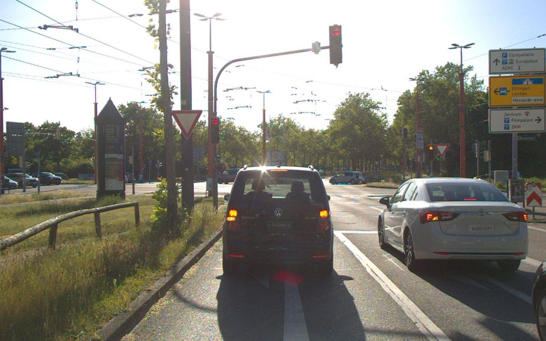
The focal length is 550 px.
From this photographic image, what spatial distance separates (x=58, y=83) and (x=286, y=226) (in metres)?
19.3

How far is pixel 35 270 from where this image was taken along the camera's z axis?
5.31 meters

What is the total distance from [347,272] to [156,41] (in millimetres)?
6983

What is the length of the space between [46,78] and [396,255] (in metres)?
17.3

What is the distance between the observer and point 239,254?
802cm

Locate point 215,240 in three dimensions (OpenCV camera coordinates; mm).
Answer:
(-1252, 1459, 11939)

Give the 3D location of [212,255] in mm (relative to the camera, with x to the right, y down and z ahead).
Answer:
(-1122, 1524, 10302)

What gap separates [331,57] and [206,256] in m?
8.70

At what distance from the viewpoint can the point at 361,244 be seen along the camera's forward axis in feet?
39.4

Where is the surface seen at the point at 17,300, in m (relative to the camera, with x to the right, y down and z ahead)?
(-2.30, 1.12, 4.99)

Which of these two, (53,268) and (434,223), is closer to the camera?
(53,268)

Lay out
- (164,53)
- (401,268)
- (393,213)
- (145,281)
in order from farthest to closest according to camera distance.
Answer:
1. (164,53)
2. (393,213)
3. (401,268)
4. (145,281)

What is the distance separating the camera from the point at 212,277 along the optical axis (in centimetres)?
816

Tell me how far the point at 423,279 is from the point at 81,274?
4.80 m

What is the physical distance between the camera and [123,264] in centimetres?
822

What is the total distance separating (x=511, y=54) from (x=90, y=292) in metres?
20.7

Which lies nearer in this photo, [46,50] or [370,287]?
[370,287]

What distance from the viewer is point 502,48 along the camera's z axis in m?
22.4

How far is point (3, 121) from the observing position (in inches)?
1998

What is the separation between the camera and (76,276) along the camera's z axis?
21.4ft

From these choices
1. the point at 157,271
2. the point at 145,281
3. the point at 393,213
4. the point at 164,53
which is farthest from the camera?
the point at 164,53

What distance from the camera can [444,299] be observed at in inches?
266

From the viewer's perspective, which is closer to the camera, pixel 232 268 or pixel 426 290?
pixel 426 290
